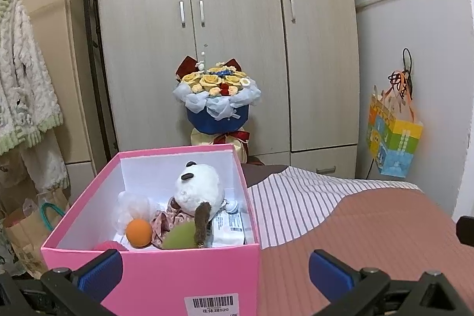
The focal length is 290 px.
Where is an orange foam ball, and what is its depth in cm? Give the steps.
Pixel: (139, 233)
Endpoints: (124, 233), (152, 233)
Size in pixels = 152 − 124 = 28 px
Real size ≈ 4.1 cm
Distance from the camera = focal length × real size ÷ size in pixels = 290 × 4.1 ÷ 28 = 42.5 cm
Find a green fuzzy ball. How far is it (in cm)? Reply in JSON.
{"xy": [180, 238], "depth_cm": 34.4}
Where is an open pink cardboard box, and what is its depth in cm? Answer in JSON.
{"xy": [151, 279], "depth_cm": 24.2}
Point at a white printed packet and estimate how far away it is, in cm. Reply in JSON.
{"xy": [229, 226], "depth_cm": 38.6}
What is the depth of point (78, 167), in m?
1.265
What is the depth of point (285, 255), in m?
0.380
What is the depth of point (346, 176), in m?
1.297
